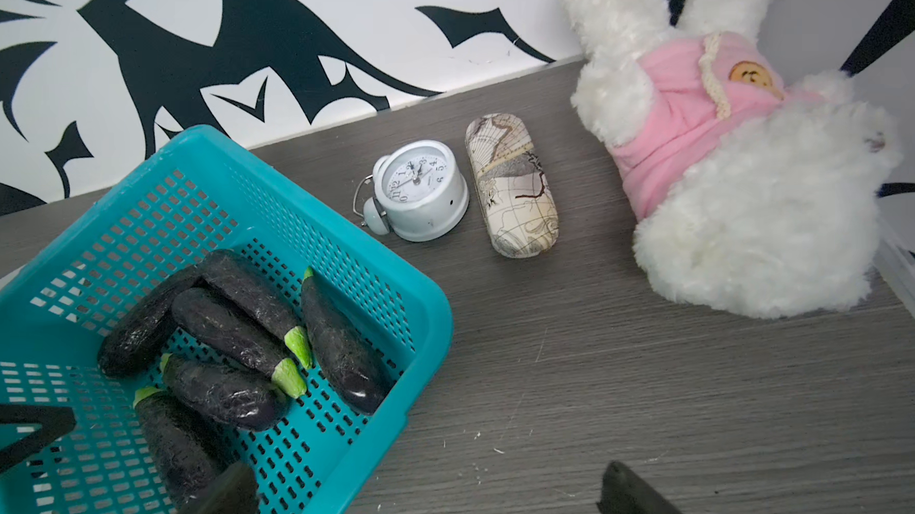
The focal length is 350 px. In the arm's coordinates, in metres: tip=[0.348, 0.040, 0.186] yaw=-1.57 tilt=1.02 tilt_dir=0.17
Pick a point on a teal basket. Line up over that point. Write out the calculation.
Teal basket: at (427, 311)
Spot straight below the gripper: (504, 493)
Error right in the image: about -0.027 m
Error up in the image: about 0.083 m
Image right, in the arm's axes = (cos(yaw), sin(yaw)) = (cos(-1.57), sin(-1.57)) = (0.001, -1.000)
Image up, in the arm's axes = (-sin(yaw), cos(yaw)) = (1.000, 0.001)
Move = error right * image right + error up * image up = -0.027 * (0.001, -1.000) + 0.083 * (1.000, 0.001) = (0.083, 0.027) m
New position = tip + move = (0.348, 0.040) + (0.083, 0.027) = (0.431, 0.067) m
Length of the move = sqrt(0.083^2 + 0.027^2) = 0.087 m
Lined up before moving (within 0.02 m)? 0.087 >= 0.02, so no
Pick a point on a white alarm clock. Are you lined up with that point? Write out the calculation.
White alarm clock: at (422, 188)
Spot straight below the gripper: (504, 493)
Error right in the image: about -0.052 m
Error up in the image: about 0.230 m
Image right, in the arm's axes = (cos(yaw), sin(yaw)) = (cos(-1.57), sin(-1.57)) = (0.001, -1.000)
Image up, in the arm's axes = (-sin(yaw), cos(yaw)) = (1.000, 0.001)
Move = error right * image right + error up * image up = -0.052 * (0.001, -1.000) + 0.230 * (1.000, 0.001) = (0.230, 0.052) m
New position = tip + move = (0.348, 0.040) + (0.230, 0.052) = (0.578, 0.092) m
Length of the move = sqrt(0.230^2 + 0.052^2) = 0.236 m
Lined up (within 0.02 m)? 0.236 >= 0.02, so no
